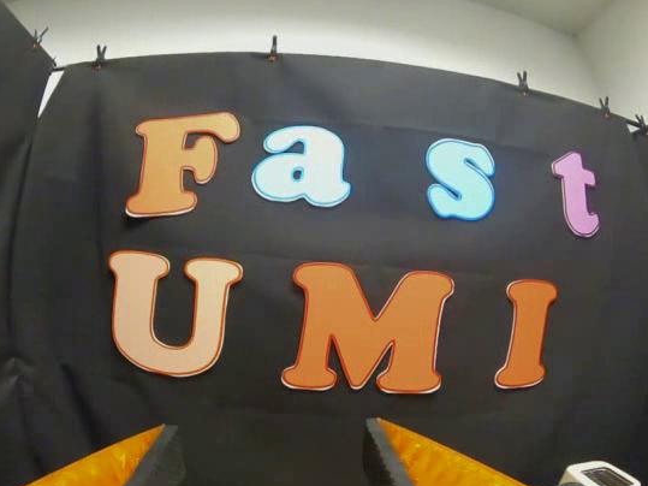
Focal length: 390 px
How far away from the viewer does point <245, 356> sit (inches)?

29.3 inches

What distance separates point <363, 280> from the camera (inches)?

30.8 inches

What's the z-distance of point <95, 266> from the camera (inches)?

30.5 inches

Camera distance of point <461, 421> (inches)?

28.4 inches

Can you tell how far point <16, 319> is from the camera (inches)?

26.5 inches

